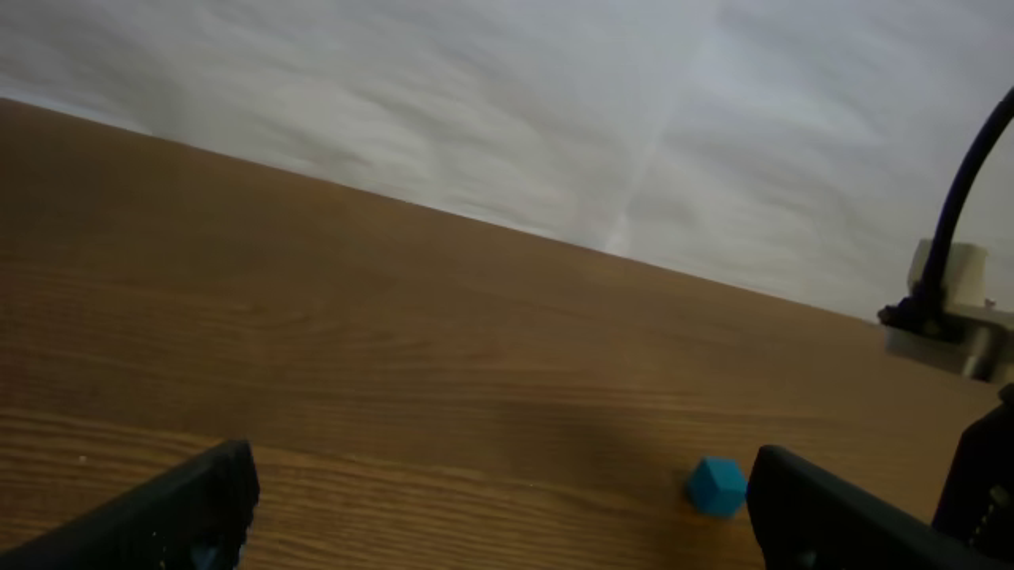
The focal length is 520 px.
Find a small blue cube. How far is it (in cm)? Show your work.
Pixel: (716, 488)
Opposite edges: (713, 516), (720, 458)
Size in the image = sqrt((720 - 713)**2 + (516 - 458)**2) = 58 px
Actual size ~ 3.8 cm
Distance = focal length * actual size / size in the image = 520 * 3.8 / 58 = 34.1 cm
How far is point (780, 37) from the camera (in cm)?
55.2
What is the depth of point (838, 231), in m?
0.690
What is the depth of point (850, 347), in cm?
66.5
